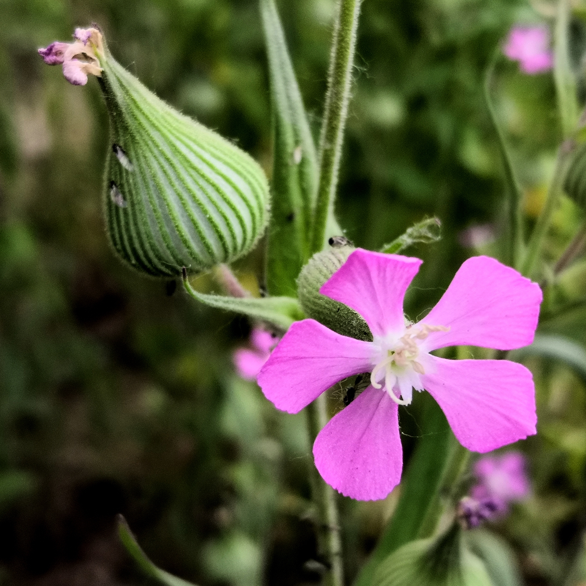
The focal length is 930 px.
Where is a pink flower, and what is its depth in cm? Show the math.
Pixel: (410, 366)
Edges: (281, 409), (539, 310)
Span in pixels = √((539 - 281)² + (409 - 310)²) = 276 px
Actual span ≈ 2.3 cm
Depth = focal length × actual span / span in pixels = 930 × 2.3 / 276 = 7.8 cm
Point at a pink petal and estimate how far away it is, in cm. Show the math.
Pixel: (485, 308)
Edges: (419, 322), (541, 292)
Span in pixels = √((541 - 419)² + (322 - 292)²) = 126 px
Actual span ≈ 1.0 cm
Depth = focal length × actual span / span in pixels = 930 × 1.0 / 126 = 7.4 cm
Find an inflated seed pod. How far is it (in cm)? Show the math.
Pixel: (165, 173)
Edges: (73, 35), (228, 260)
Span in pixels = √((228 - 73)² + (260 - 35)²) = 273 px
Actual span ≈ 2.4 cm
Depth = focal length × actual span / span in pixels = 930 × 2.4 / 273 = 8.2 cm
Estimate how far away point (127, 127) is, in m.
0.081
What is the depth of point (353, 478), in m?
0.076
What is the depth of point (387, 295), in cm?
7.5
